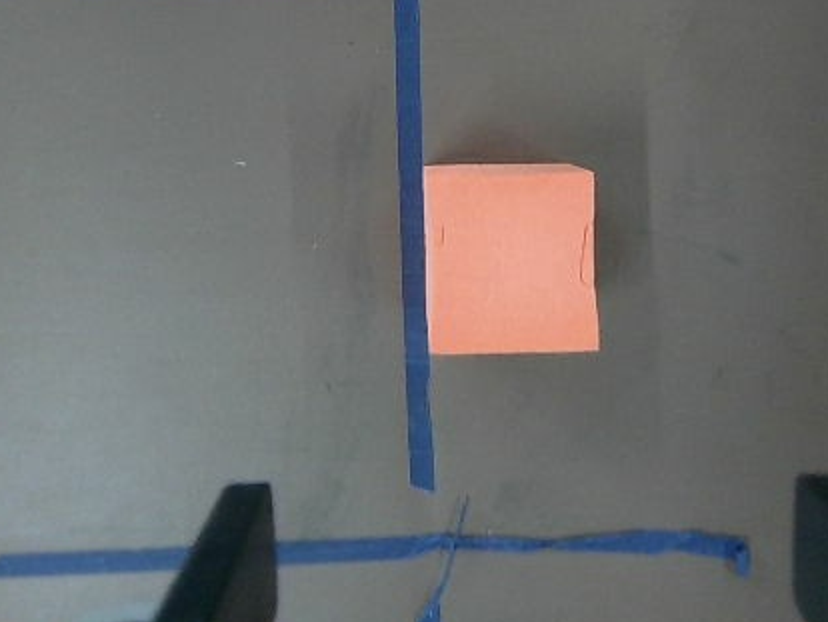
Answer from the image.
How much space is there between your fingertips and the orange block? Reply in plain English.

It measures 0.165 m.

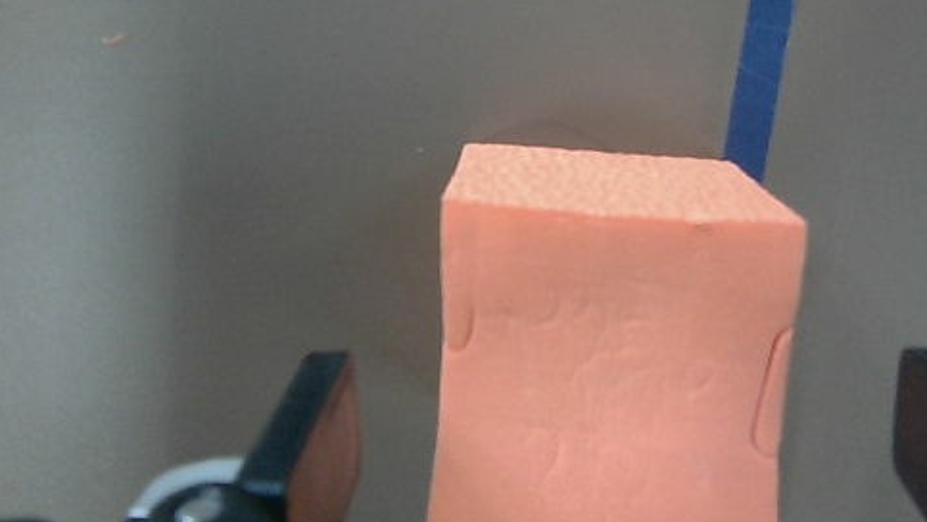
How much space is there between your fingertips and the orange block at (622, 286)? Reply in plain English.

It measures 0.024 m.

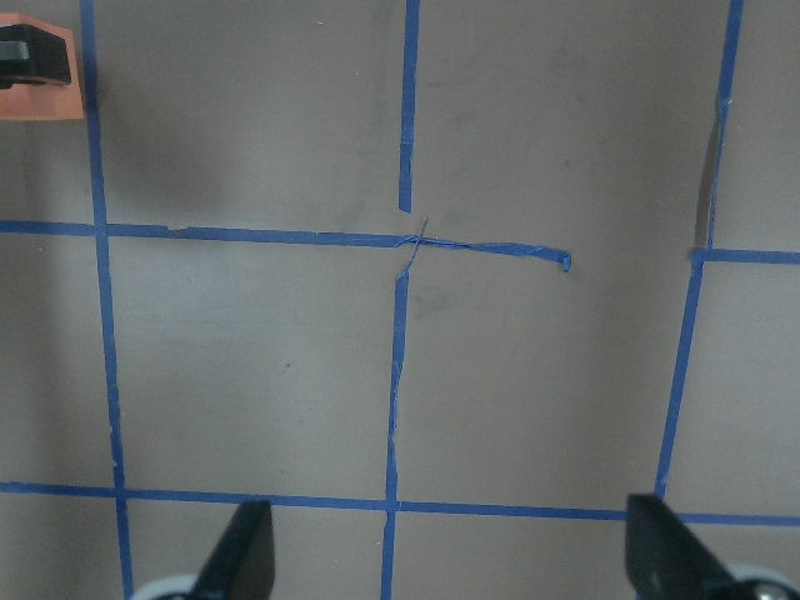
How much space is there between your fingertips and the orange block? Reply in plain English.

It measures 0.396 m.

